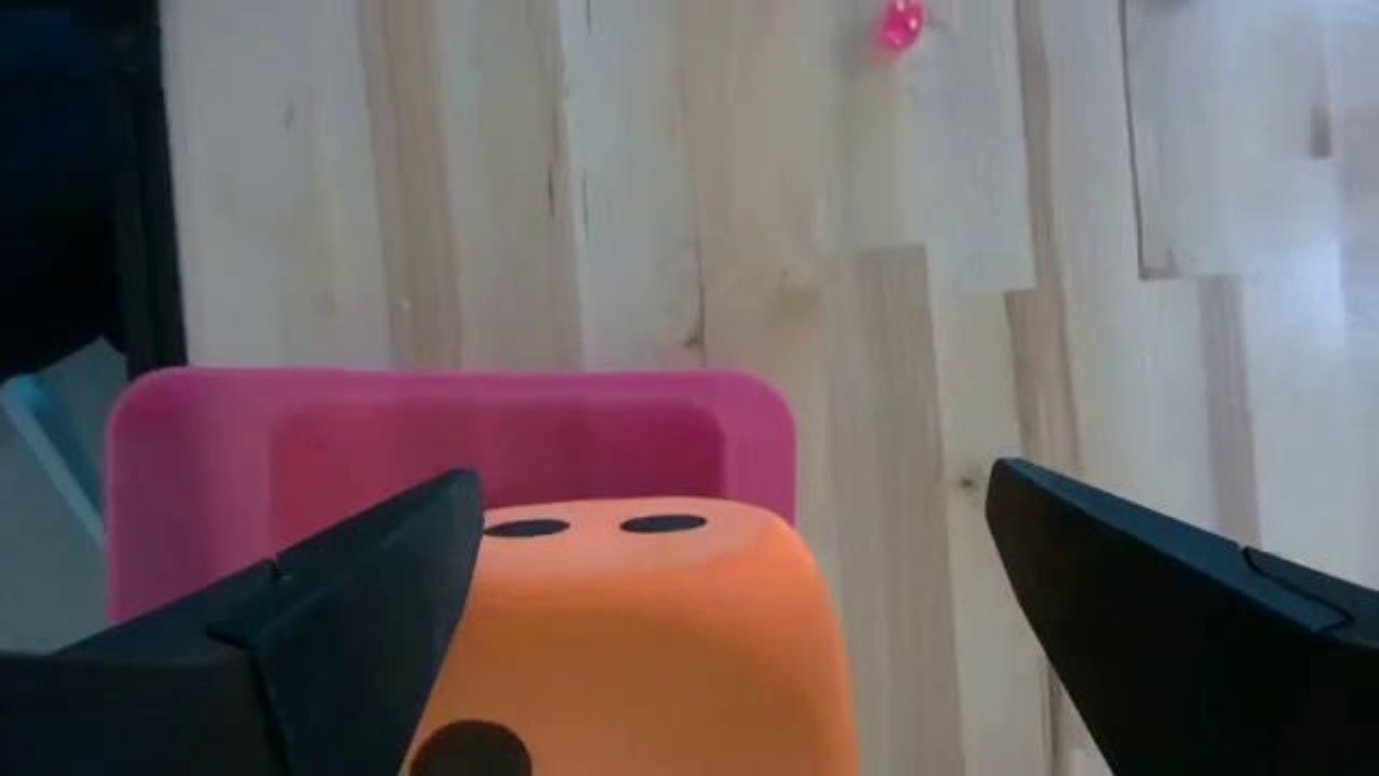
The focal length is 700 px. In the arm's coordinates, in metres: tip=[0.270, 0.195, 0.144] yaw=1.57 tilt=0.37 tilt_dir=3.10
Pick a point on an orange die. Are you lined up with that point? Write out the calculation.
Orange die: pixel (628, 628)
Going straight down, the gripper lands at: (708, 435)
Offset right in the picture ~ -0.019 m
Offset up in the picture ~ -0.018 m
Picture right, in the arm's axes = (cos(yaw), sin(yaw)) = (cos(1.57), sin(1.57)) = (0.001, 1.000)
Picture up, in the arm's axes = (-sin(yaw), cos(yaw)) = (-1.000, 0.001)
Move = offset right * picture right + offset up * picture up = -0.019 * (0.001, 1.000) + (-0.018) * (-1.000, 0.001) = (0.018, -0.019) m
Goal = tip + move = (0.270, 0.195) + (0.018, -0.019) = (0.288, 0.176) m
Length of the move = sqrt(0.018**2 + (-0.019)**2) = 0.026 m
Lined up (within 0.02 m)? 0.026 >= 0.02, so no
